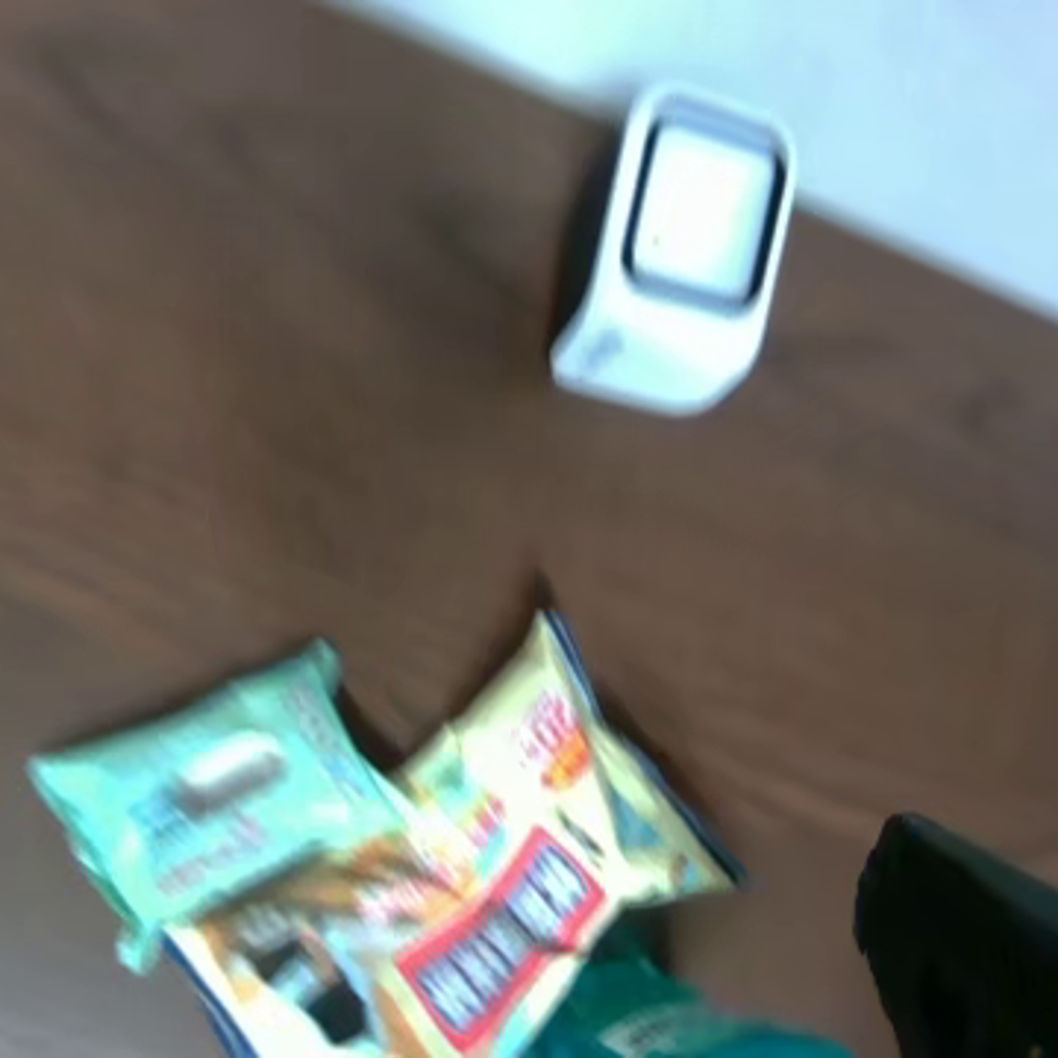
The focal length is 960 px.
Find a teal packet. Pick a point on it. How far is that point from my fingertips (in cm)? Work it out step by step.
Where the fingertips would meet: pixel (390, 868), depth ≈ 9.5 cm
Teal packet: pixel (227, 792), depth ≈ 36.0 cm
Ahead = object depth - fingertip depth = 36.0 - 9.5 = 26.5 cm
Right of the fingertips ≈ -6.4 cm
Down from the fingertips ≈ 6.5 cm
Straight-line distance = √(ahead² + right² + down²) = √(26.5² + (-6.4)² + 6.5²) = 28.0 cm
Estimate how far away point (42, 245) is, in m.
0.42
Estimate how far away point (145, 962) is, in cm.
34.5
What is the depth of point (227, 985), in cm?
33.5
